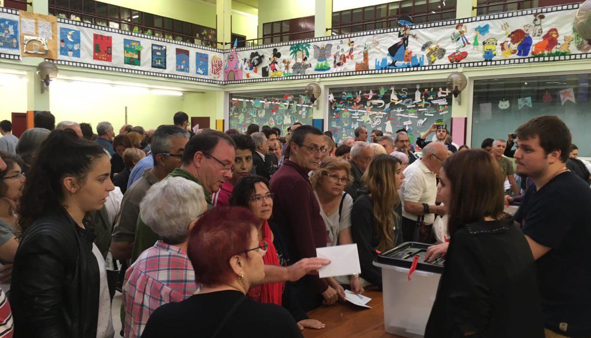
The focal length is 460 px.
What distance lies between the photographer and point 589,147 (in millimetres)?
8719

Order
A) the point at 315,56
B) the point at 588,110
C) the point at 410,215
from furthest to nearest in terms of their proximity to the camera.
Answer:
1. the point at 315,56
2. the point at 588,110
3. the point at 410,215

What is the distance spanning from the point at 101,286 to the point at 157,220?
341 mm

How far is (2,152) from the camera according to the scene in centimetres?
275

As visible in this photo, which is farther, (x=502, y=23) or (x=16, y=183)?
(x=502, y=23)

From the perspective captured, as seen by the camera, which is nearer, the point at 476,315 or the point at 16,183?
the point at 476,315

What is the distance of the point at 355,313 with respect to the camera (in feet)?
8.23

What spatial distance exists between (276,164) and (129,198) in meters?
4.03

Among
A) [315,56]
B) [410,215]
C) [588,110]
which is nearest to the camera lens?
[410,215]

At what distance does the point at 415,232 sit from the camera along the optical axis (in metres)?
4.31

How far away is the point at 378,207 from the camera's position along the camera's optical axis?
3.28 metres

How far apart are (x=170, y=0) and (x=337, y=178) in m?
13.9

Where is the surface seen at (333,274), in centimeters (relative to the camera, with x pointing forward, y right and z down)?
(199, 17, 46)

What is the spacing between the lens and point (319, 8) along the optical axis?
1185 centimetres

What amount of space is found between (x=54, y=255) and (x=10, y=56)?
9.63 metres

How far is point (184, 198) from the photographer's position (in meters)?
1.89

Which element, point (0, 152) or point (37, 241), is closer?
point (37, 241)

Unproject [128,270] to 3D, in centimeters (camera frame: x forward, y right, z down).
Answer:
(190, -69, 42)

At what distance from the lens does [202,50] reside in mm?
12961

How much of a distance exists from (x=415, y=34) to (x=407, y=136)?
416 cm

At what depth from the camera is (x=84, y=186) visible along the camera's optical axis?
1813 millimetres

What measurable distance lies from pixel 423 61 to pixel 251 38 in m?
8.89

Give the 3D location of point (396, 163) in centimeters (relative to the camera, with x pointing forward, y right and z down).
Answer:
(346, 76, -4)
